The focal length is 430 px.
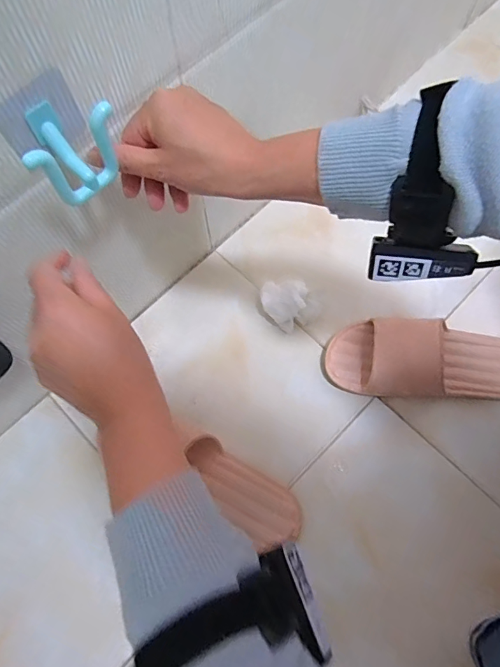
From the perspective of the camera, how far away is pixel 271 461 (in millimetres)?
528

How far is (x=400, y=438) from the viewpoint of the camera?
547 millimetres

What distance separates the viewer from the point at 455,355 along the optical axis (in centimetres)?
56.7

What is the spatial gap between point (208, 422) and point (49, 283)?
0.994ft

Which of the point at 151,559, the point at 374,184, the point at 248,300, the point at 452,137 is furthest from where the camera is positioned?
the point at 248,300

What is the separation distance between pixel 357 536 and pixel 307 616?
0.267 metres

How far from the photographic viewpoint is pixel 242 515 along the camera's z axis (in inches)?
19.74

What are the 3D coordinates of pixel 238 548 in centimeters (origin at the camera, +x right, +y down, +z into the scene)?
(-0.7, 12.2, 24.2)

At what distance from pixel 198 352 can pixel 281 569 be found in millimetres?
348

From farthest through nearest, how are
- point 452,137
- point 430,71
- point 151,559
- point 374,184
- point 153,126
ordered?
point 430,71
point 153,126
point 374,184
point 452,137
point 151,559

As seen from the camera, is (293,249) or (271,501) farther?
(293,249)

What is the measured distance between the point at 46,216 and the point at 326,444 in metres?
0.401

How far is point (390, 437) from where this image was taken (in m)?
0.548

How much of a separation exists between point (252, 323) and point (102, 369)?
1.083 feet

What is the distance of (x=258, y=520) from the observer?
49.9 cm

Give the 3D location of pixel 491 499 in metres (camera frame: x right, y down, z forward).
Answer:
(0.290, 0.199, 0.523)

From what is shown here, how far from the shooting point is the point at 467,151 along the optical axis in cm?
24.2

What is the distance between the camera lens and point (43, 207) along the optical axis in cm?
35.3

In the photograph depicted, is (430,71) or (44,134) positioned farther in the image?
(430,71)

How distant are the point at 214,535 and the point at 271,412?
1.041 ft

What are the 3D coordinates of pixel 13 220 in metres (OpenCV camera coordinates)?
(-0.186, -0.089, 0.338)

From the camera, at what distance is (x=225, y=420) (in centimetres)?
54.1

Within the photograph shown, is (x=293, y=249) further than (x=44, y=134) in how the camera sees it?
Yes
